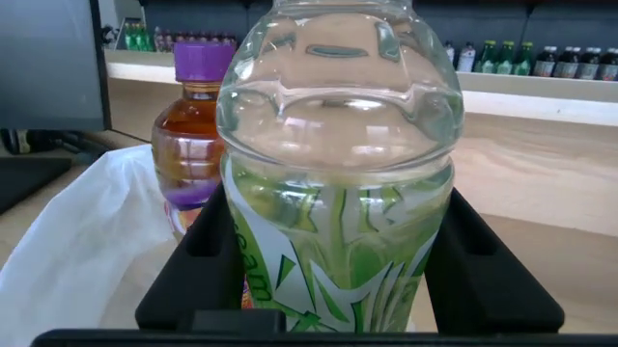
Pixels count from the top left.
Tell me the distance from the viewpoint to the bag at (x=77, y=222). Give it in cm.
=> About 22.1 cm
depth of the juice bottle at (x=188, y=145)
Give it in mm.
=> About 157 mm
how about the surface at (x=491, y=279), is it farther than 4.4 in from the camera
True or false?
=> False
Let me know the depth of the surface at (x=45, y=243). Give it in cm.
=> About 19.9 cm
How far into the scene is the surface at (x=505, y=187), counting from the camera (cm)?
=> About 41.3 cm
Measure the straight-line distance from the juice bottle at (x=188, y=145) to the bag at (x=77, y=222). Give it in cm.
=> About 13.0 cm
